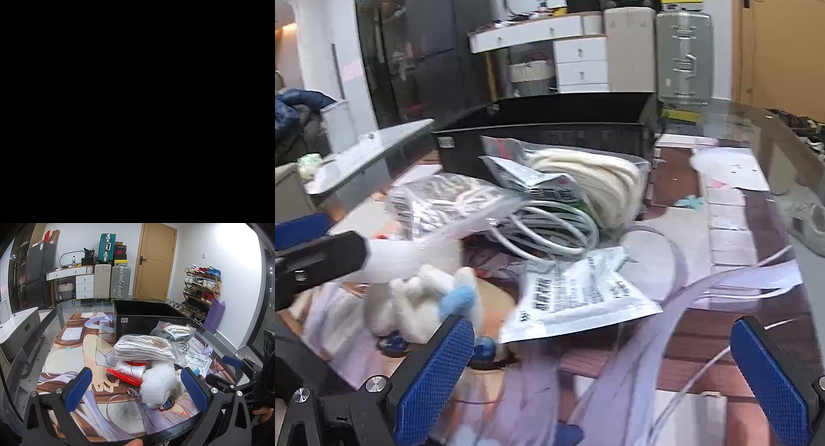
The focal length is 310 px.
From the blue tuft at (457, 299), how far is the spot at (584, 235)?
approx. 8.4 cm
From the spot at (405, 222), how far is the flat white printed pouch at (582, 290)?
approx. 12.2 cm
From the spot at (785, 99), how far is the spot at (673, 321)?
approx. 257.1 cm
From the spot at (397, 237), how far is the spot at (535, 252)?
approx. 10.9 cm
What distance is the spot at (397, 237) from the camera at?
approx. 21.6 cm
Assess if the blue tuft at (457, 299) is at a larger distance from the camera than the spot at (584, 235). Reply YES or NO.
NO
